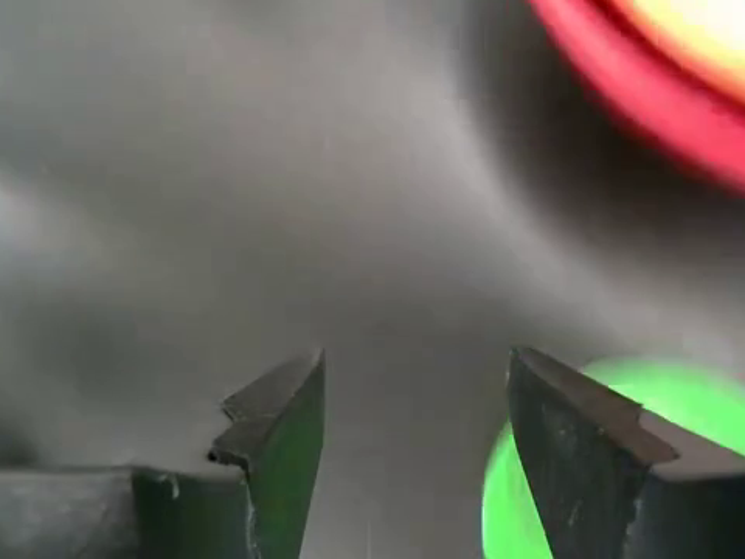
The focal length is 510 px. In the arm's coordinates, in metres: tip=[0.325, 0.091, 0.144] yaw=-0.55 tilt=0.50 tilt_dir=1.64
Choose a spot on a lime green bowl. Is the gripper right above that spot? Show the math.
Lime green bowl: pixel (699, 401)
Where the gripper would land: (474, 331)
Offset right in the image ≈ 0.100 m
Offset up in the image ≈ -0.030 m
Image right, in the arm's axes = (cos(yaw), sin(yaw)) = (cos(-0.55), sin(-0.55)) = (0.853, -0.523)
Image up, in the arm's axes = (-sin(yaw), cos(yaw)) = (0.523, 0.853)
Move = offset right * image right + offset up * image up = 0.100 * (0.853, -0.523) + (-0.030) * (0.523, 0.853) = (0.070, -0.078) m
Target = tip + move = (0.325, 0.091) + (0.070, -0.078) = (0.395, 0.013) m
Length of the move = sqrt(0.070^2 + (-0.078)^2) = 0.105 m
Lined up (within 0.02 m)? 0.105 >= 0.02, so no
